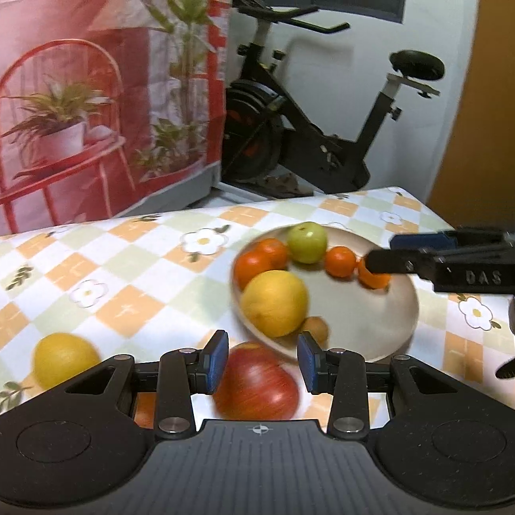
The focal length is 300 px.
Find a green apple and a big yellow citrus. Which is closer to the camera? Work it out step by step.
Green apple: at (306, 241), depth ≈ 32.0 cm
Big yellow citrus: at (274, 303), depth ≈ 23.4 cm
Comparison: 23.4 < 32.0
Closer: big yellow citrus
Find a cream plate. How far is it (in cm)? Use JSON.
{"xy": [366, 317], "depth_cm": 28.9}
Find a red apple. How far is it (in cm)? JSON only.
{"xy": [258, 386], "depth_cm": 17.6}
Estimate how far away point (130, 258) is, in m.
0.337
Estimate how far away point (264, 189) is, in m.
1.442
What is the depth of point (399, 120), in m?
1.133
